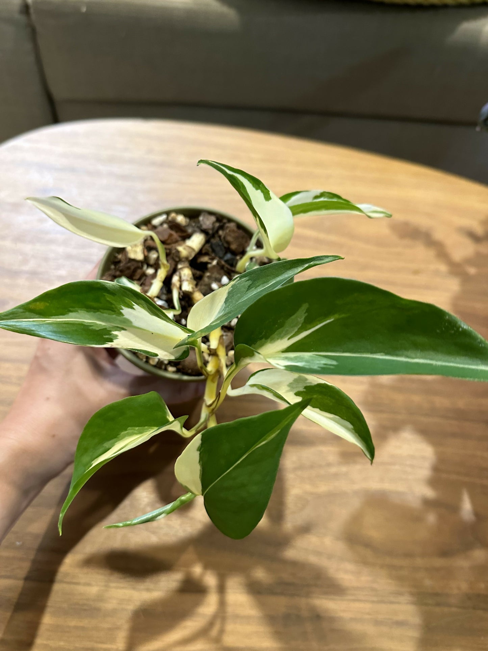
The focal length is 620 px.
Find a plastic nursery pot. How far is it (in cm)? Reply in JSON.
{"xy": [108, 264], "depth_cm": 37.9}
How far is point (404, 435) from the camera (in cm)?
44.2
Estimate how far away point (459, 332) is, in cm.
24.7
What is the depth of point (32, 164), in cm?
52.0
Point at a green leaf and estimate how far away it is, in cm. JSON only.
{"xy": [246, 293], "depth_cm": 27.1}
